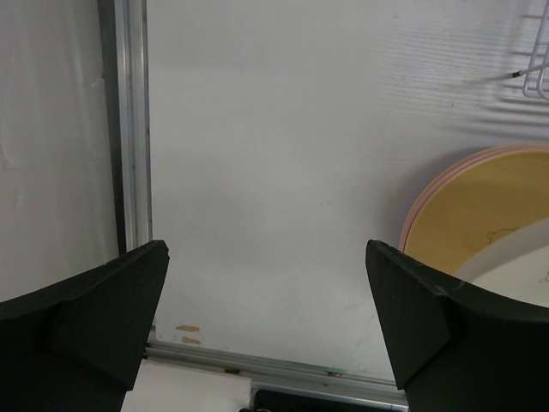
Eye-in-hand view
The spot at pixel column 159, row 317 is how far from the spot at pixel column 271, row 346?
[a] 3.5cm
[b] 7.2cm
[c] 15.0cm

c

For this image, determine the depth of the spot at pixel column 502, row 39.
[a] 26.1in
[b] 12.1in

b

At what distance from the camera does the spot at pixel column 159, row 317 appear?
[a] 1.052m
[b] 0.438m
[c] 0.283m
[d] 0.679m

b

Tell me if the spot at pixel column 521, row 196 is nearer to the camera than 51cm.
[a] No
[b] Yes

b

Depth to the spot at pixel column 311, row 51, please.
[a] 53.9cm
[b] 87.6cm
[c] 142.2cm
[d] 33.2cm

d

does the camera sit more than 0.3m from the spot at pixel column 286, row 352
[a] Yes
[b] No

a

